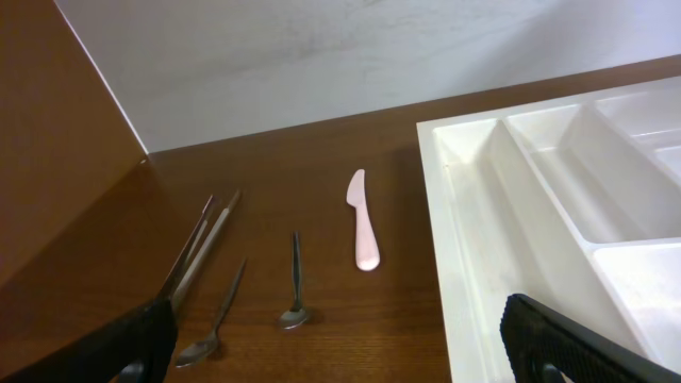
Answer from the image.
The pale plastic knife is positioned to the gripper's right.
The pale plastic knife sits 32 cm from the camera.
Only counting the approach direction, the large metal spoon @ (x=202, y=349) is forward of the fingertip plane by 12 cm.
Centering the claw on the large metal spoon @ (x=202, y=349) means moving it 11 cm to the left and 17 cm down.
